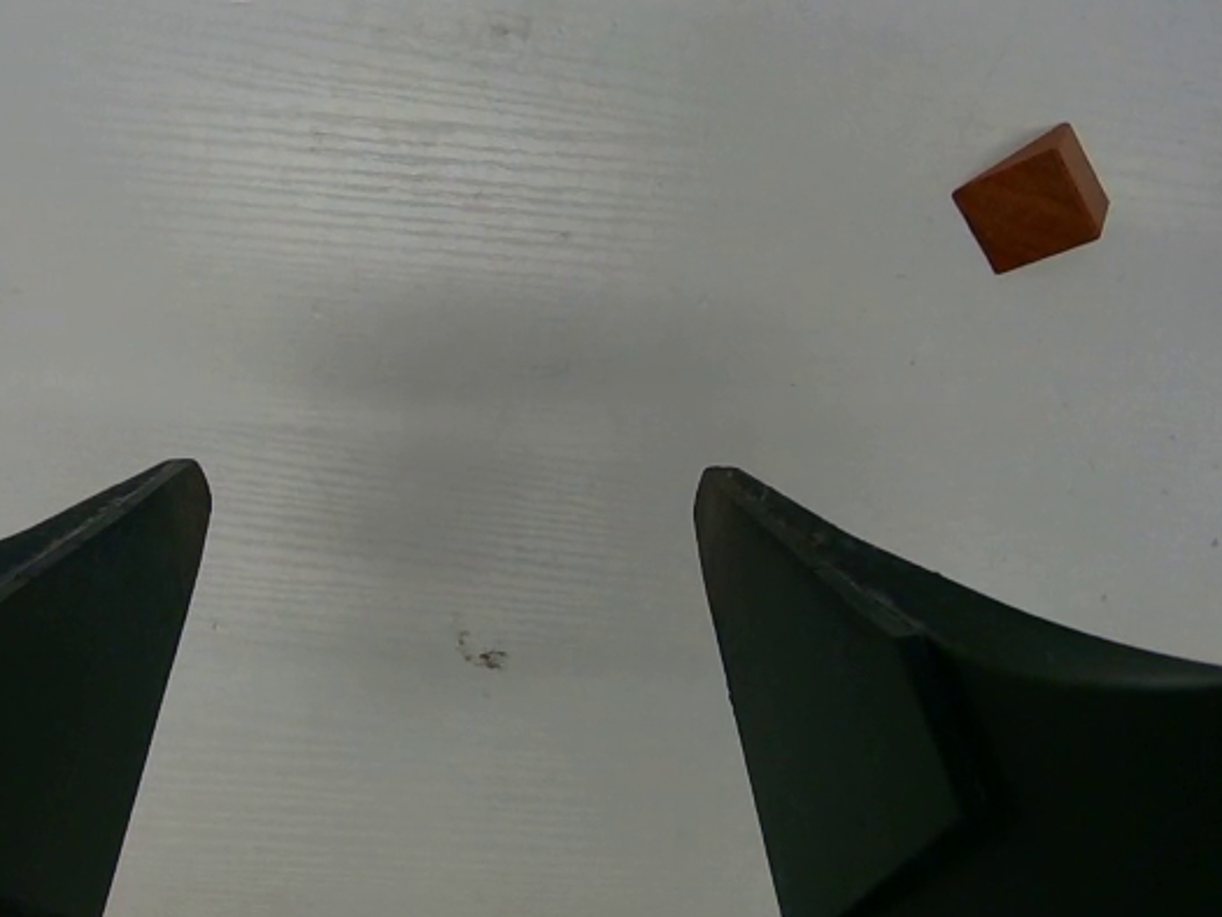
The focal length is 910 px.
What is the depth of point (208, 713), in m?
0.277
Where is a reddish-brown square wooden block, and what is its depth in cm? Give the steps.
Location: (1039, 203)
Edge pixels: (1008, 156), (1060, 250)
Span in pixels = √((1060 − 1008)² + (250 − 156)²) = 107 px
True span ≈ 3.1 cm
Distance = focal length × true span ÷ span in pixels = 910 × 3.1 ÷ 107 = 26.4 cm
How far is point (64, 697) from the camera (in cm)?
10.2
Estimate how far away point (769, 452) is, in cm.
27.5
